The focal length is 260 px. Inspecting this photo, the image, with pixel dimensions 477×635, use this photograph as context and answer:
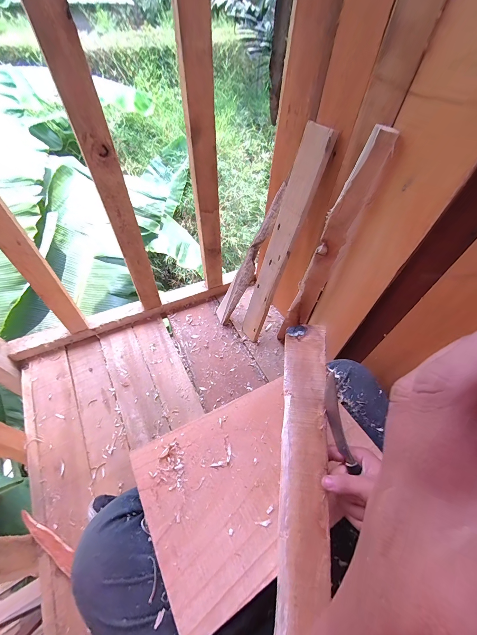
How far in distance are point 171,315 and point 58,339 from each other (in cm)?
29.5

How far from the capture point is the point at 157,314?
78.0 cm

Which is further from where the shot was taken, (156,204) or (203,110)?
(156,204)

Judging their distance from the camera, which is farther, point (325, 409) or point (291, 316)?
point (291, 316)

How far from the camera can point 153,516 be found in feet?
1.037

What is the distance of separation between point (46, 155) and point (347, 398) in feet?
6.087

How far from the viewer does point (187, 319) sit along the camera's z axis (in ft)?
2.587

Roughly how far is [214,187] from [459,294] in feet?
1.682

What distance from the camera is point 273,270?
1.986ft

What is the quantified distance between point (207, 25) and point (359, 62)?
0.814ft

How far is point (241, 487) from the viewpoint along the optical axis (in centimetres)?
34.7

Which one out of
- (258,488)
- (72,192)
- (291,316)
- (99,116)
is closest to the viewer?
(258,488)

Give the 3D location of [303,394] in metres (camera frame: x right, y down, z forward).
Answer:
(0.090, 0.107, 0.356)

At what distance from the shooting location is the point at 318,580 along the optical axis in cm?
27.5

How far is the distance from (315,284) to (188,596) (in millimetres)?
519

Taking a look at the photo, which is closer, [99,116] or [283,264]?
[99,116]

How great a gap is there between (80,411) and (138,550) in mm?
394

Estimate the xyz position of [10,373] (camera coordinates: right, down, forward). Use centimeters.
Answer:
(-55.3, 13.7, 62.5)

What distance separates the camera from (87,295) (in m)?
1.308

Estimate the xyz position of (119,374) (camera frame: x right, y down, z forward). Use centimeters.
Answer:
(-30.9, 14.7, 66.7)

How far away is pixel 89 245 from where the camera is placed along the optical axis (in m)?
1.342

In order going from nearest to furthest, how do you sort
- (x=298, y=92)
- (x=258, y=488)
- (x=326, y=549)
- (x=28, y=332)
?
1. (x=326, y=549)
2. (x=258, y=488)
3. (x=298, y=92)
4. (x=28, y=332)

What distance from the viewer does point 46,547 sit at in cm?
45.9
